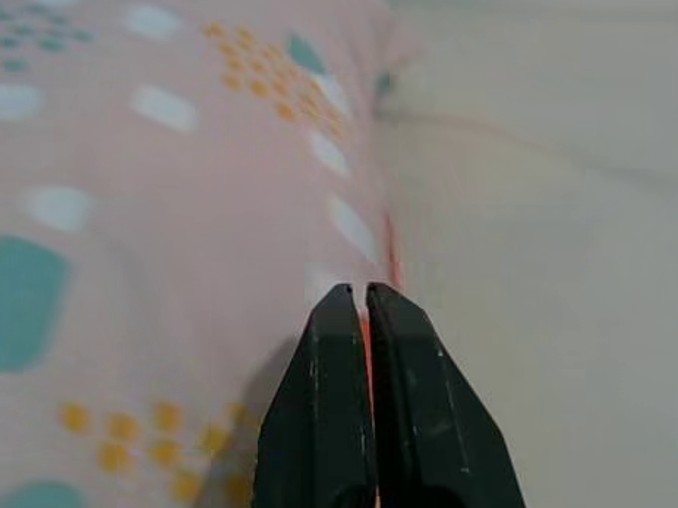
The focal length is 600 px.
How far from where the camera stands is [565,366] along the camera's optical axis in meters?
0.32

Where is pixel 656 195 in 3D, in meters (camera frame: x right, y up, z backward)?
(0.258, 0.048, -0.492)

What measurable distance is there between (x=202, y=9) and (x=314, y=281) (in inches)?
5.12

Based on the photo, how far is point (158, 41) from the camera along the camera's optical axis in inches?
7.75

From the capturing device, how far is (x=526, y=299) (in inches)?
14.29

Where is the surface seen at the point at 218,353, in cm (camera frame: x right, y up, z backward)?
(-2.3, -1.9, -11.2)

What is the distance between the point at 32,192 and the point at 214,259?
39 millimetres

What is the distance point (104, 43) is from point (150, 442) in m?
0.14

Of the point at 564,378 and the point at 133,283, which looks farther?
the point at 564,378

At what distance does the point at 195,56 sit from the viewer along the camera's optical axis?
197mm

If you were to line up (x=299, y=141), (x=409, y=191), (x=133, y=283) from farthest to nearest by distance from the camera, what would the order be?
1. (x=409, y=191)
2. (x=299, y=141)
3. (x=133, y=283)

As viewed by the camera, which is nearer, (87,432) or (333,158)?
(87,432)

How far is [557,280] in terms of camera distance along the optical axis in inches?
15.01

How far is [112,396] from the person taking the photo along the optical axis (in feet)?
0.33

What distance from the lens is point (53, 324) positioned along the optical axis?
0.10 metres

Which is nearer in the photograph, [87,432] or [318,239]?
[87,432]

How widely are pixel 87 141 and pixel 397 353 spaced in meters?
0.09

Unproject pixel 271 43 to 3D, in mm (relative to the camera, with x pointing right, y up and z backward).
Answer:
(-26, 81, -222)

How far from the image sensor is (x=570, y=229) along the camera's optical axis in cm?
43.2

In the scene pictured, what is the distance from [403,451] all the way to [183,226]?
0.08m

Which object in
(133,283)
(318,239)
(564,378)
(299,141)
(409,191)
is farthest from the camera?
(409,191)

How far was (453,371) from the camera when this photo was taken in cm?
8.4

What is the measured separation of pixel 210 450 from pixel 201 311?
28mm
